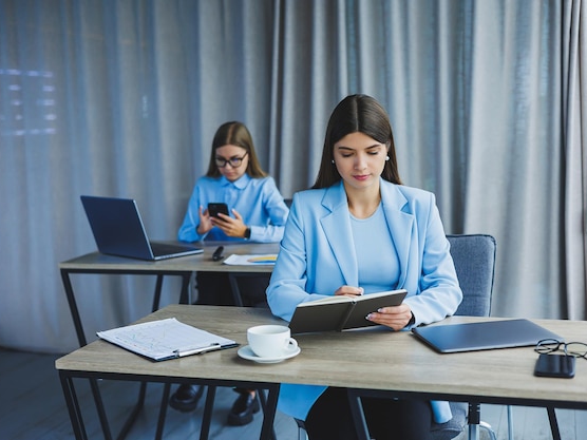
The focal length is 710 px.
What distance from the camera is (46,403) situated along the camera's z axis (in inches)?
130

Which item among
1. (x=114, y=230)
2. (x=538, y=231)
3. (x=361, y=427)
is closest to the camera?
(x=361, y=427)

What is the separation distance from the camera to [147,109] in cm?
414

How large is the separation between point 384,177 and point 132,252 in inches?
49.5

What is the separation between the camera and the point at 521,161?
3.45m

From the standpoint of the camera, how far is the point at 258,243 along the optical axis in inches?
127

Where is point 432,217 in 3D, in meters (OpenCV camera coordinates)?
(0.39, -0.01, 2.00)

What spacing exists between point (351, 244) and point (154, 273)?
1.09 m

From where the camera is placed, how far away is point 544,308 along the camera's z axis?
3.50m

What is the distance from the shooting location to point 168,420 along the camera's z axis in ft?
9.98

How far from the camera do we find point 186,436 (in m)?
2.86

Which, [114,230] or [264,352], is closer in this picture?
[264,352]

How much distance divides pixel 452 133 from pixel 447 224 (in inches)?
18.2

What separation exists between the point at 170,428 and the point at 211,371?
1.64 m

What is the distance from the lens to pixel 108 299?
4.28 meters

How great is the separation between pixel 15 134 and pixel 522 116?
2.93 m

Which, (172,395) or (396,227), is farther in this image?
(172,395)

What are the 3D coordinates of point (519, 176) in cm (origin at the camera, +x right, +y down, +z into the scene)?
(110, -21, 346)

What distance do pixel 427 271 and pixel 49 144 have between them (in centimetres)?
301

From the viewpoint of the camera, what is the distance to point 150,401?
10.8ft

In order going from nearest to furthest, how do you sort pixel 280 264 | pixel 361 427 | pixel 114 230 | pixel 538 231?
pixel 361 427, pixel 280 264, pixel 114 230, pixel 538 231

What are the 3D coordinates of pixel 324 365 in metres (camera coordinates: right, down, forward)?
(0.06, 0.30, 1.44)

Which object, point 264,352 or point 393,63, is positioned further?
point 393,63
